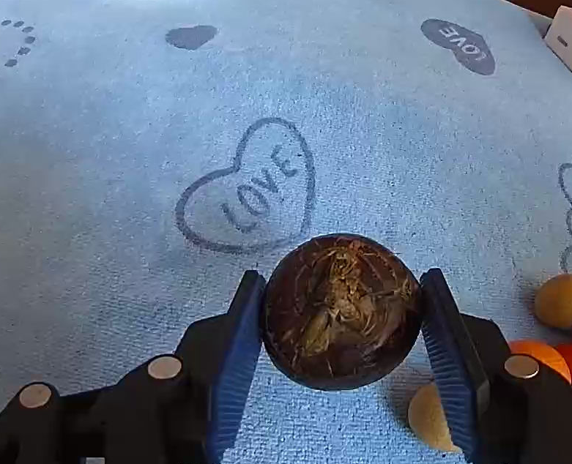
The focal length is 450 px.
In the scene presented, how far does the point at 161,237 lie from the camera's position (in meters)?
0.18

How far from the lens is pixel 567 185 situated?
0.783ft

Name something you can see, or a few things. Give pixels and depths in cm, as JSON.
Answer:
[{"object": "blue tablecloth", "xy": [127, 137], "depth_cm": 20.5}, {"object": "dark brown round fruit", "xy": [343, 310], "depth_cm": 10.3}]

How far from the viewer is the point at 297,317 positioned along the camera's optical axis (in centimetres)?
10.4

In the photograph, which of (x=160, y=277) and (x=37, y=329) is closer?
(x=37, y=329)

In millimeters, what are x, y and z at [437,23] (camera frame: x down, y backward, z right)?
(-174, -335, 126)

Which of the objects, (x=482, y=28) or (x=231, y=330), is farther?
(x=482, y=28)

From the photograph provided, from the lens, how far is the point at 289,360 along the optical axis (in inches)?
4.12

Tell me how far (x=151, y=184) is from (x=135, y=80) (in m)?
0.07

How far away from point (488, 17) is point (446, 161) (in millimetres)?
236

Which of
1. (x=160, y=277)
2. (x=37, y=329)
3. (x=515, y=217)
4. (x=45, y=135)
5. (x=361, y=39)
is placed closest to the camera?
(x=37, y=329)

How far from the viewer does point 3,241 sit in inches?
6.38

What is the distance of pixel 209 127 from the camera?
21.8 centimetres

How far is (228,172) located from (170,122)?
42 mm

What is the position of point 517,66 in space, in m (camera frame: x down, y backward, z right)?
(-0.133, -0.318, 0.189)

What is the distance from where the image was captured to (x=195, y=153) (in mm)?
207

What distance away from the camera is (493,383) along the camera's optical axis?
0.07 m

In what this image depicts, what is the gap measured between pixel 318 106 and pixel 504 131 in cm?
12.2
